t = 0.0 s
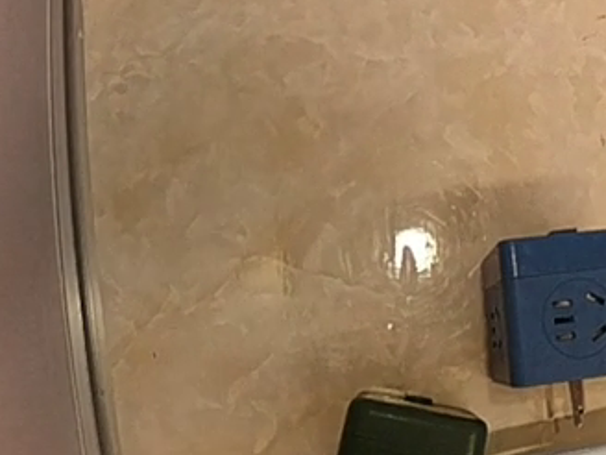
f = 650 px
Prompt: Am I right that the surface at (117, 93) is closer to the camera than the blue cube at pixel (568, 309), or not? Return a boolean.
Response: false

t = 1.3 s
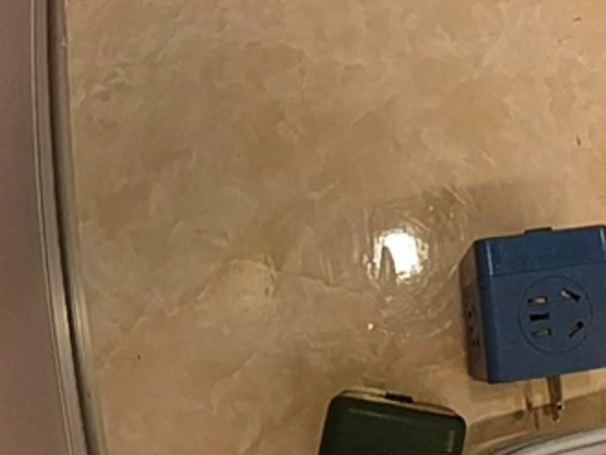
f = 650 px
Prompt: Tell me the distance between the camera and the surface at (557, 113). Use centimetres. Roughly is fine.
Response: 32cm

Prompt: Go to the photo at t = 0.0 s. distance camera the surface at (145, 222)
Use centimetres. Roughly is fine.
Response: 33cm

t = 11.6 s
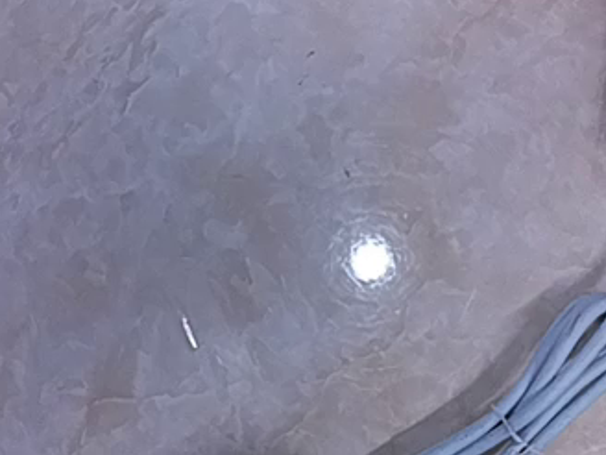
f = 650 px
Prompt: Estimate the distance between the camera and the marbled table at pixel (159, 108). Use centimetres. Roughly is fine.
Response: 37cm

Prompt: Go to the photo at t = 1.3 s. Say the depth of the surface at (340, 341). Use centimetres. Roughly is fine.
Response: 31cm

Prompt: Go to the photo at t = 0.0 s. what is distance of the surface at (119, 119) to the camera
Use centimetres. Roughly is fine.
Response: 35cm

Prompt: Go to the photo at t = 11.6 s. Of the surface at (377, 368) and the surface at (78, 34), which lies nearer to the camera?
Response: the surface at (377, 368)

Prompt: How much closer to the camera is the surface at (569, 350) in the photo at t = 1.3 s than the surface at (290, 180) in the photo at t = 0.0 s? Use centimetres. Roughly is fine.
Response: 9cm

